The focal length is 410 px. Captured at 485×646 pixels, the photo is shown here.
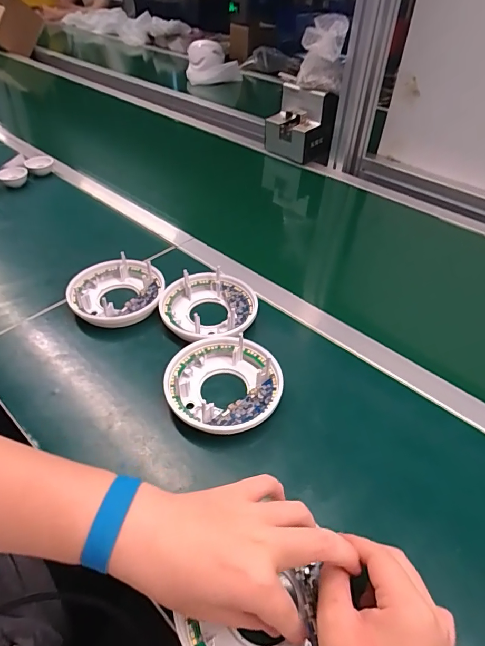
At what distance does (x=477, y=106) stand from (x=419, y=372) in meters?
0.638

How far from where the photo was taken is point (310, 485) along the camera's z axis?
40.3cm

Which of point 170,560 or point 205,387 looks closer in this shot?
point 170,560

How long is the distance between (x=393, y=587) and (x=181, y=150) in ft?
4.069

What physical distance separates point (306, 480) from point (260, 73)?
4.786 feet

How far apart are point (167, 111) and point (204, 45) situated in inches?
10.20

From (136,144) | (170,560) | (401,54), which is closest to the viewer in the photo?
(170,560)

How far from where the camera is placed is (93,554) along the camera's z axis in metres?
0.276

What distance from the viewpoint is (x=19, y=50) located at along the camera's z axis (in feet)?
5.149

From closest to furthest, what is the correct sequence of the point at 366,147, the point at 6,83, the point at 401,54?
the point at 401,54
the point at 366,147
the point at 6,83

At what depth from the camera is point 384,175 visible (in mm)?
974

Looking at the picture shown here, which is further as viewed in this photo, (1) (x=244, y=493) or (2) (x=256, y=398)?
(2) (x=256, y=398)

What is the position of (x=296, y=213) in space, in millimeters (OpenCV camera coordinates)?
(143, -293, 1108)

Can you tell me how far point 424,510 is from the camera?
1.289 ft

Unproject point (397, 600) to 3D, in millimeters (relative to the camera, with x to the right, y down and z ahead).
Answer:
(101, 181, 270)

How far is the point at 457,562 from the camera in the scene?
361 millimetres

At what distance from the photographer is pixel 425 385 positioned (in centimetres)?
50.1

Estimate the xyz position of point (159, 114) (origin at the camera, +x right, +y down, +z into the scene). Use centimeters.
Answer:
(-23.6, -59.7, 118.1)

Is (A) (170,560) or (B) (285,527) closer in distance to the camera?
(A) (170,560)

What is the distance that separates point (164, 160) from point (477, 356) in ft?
3.582

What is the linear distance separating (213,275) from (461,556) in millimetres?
433

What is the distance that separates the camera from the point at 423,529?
14.91 inches

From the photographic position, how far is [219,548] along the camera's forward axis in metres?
0.279
